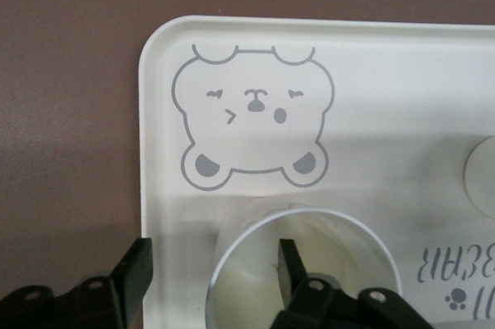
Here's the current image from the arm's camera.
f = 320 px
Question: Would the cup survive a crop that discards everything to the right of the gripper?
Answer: no

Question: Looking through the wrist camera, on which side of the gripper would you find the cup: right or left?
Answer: right

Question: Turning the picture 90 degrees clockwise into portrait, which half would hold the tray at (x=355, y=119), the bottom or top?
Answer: bottom

